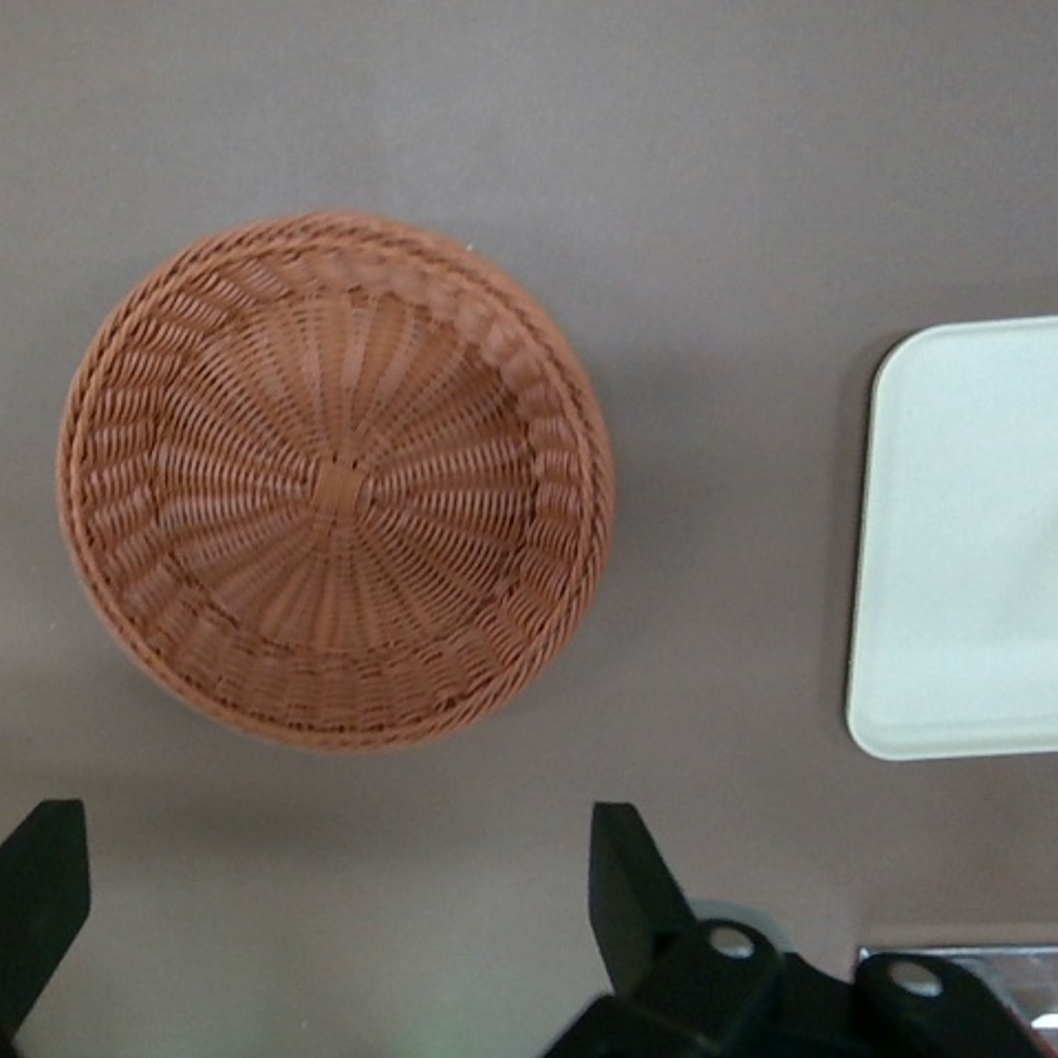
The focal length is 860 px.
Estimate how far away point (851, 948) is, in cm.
59.0
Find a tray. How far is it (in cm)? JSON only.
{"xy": [988, 532], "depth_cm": 49.0}
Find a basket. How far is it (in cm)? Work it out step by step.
Pixel: (331, 474)
Edges: (58, 481), (613, 481)
Span in the image = 613 − 58 = 555 px
Actual span ≈ 28.9 cm
Distance from the camera = focal length × actual span / span in the image = 860 × 28.9 / 555 = 44.8 cm
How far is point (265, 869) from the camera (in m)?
0.593
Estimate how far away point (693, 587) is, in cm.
51.1
